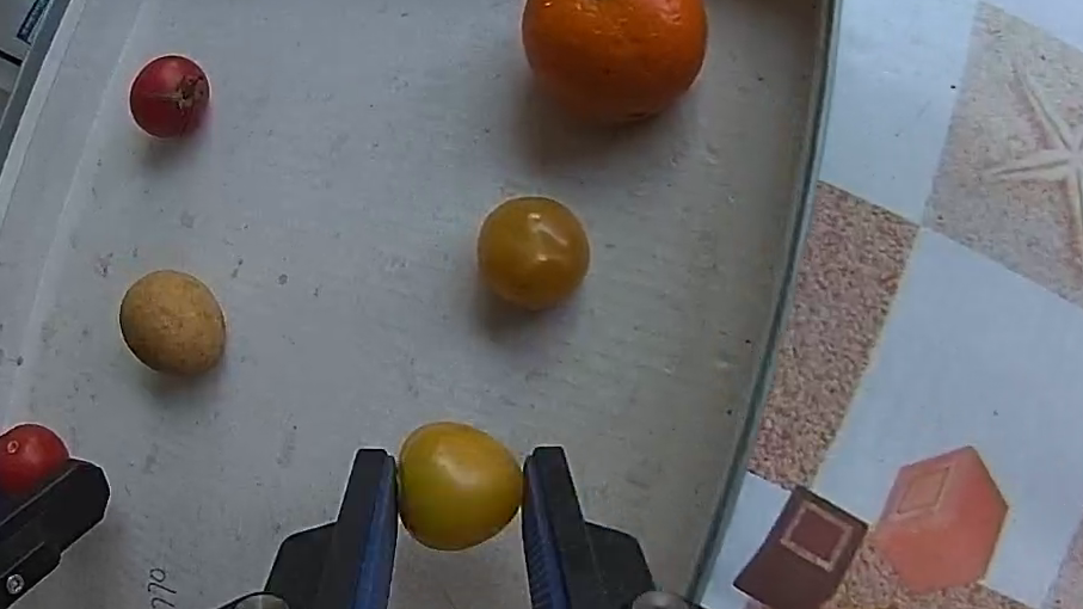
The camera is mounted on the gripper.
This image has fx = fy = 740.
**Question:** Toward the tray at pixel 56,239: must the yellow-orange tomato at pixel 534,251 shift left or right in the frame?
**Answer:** Left.

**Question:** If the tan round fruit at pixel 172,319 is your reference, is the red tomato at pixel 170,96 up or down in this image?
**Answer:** Up.

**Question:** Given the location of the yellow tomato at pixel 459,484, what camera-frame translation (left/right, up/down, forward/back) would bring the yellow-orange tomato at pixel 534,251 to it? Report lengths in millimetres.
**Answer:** 14 millimetres to the left / 38 millimetres down / 25 millimetres back.

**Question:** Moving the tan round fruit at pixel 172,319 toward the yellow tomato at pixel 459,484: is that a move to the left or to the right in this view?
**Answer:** Right.

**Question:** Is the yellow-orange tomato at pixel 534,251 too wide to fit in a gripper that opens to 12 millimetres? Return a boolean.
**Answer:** True

